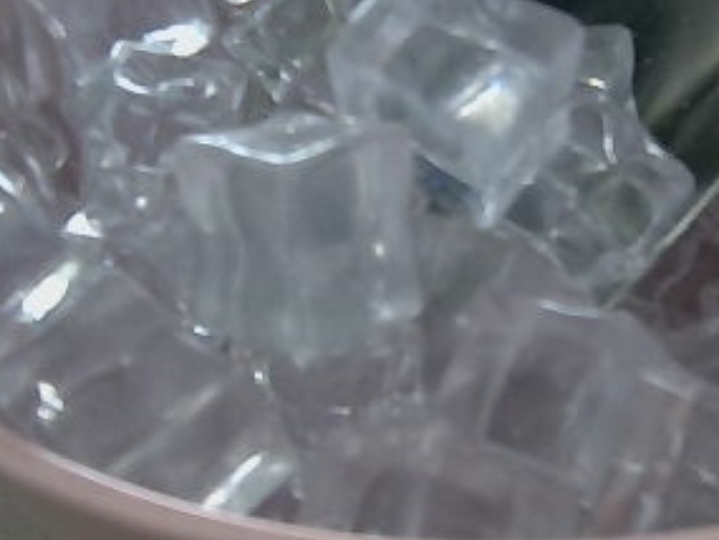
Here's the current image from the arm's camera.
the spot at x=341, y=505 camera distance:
4.8 inches
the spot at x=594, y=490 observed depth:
4.9 inches
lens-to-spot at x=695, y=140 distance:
7.0 inches
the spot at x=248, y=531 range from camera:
4.2 inches
